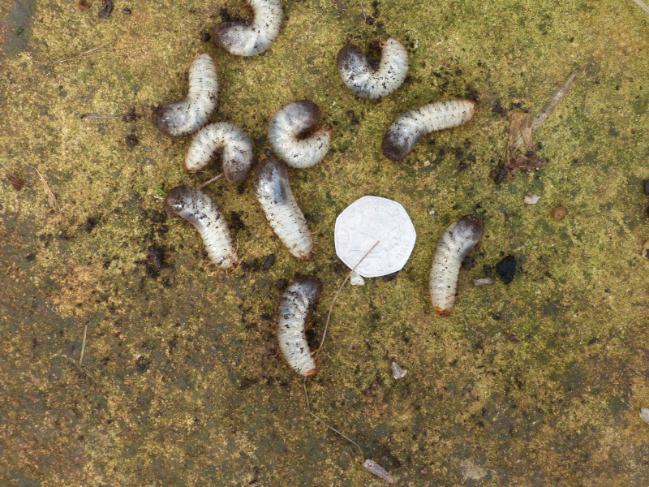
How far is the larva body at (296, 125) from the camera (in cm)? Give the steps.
Edge pixels: (299, 100), (299, 168)
Physical size ≈ 2.3 cm
Size in pixels = 168 − 100 = 68 px
Focal length ≈ 1550 px
Depth = focal length × physical size ÷ size in pixels = 1550 × 2.3 ÷ 68 = 52.4 cm
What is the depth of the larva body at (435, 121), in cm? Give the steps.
Edge pixels: (383, 153), (472, 101)
Physical size ≈ 3.4 cm
Size in pixels = √((472 − 383)² + (153 − 101)²) = 103 px
Depth = focal length × physical size ÷ size in pixels = 1550 × 3.4 ÷ 103 = 51.2 cm
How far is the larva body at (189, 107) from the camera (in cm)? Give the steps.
Edge pixels: (213, 60), (158, 129)
Physical size ≈ 2.9 cm
Size in pixels = √((213 − 158)² + (129 − 60)²) = 88 px
Depth = focal length × physical size ÷ size in pixels = 1550 × 2.9 ÷ 88 = 51.1 cm
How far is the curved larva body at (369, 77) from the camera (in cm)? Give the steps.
Edge pixels: (337, 67), (408, 67)
Physical size ≈ 2.4 cm
Size in pixels = 408 − 337 = 71 px
Depth = focal length × physical size ÷ size in pixels = 1550 × 2.4 ÷ 71 = 52.4 cm
